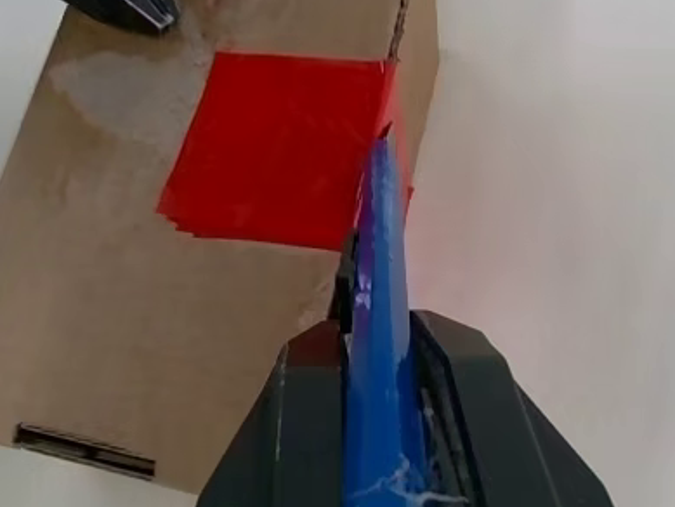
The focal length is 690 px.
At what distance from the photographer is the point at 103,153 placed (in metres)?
0.154

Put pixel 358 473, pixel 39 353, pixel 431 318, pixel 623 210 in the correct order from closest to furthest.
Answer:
pixel 358 473, pixel 431 318, pixel 39 353, pixel 623 210

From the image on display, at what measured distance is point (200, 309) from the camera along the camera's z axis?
0.134 metres

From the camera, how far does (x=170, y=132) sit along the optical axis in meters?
0.153

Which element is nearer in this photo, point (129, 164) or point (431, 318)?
point (431, 318)

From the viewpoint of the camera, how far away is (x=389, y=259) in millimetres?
91

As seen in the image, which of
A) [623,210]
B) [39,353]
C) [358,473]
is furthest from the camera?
[623,210]

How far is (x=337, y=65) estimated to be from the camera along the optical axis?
15.0 centimetres

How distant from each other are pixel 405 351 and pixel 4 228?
11.3cm

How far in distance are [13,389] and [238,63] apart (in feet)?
0.279

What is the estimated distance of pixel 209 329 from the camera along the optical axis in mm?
132

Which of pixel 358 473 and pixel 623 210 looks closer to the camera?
pixel 358 473

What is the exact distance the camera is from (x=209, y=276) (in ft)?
0.448

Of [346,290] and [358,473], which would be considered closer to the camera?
[358,473]

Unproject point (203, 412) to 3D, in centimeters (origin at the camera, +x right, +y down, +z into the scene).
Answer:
(-2.5, 3.0, 12.6)

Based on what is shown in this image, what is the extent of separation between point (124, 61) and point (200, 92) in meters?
0.023

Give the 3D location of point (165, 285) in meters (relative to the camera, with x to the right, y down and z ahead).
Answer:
(-0.035, 0.007, 0.138)

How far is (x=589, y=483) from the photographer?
0.063m

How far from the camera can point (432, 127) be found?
213mm

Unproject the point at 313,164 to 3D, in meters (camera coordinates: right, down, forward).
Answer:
(-0.005, -0.018, 0.141)

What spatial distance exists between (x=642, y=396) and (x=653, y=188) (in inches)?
2.35

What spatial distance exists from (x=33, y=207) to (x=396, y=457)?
12.0 centimetres
